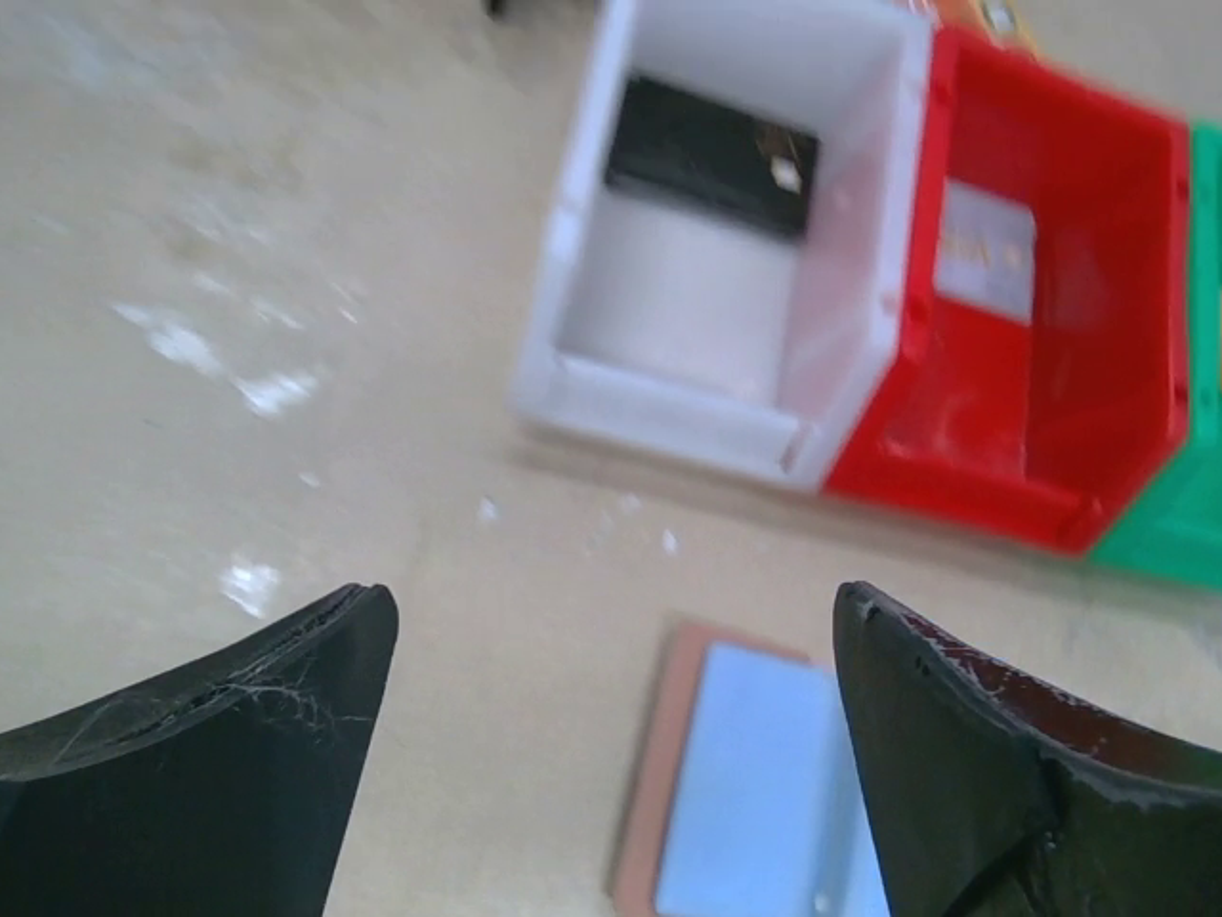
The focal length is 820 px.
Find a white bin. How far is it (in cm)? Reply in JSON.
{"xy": [709, 344], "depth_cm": 34.4}
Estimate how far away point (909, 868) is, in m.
0.108
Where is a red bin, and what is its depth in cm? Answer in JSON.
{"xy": [1018, 430], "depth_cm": 37.1}
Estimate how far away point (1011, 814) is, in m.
0.078
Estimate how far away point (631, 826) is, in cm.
29.7
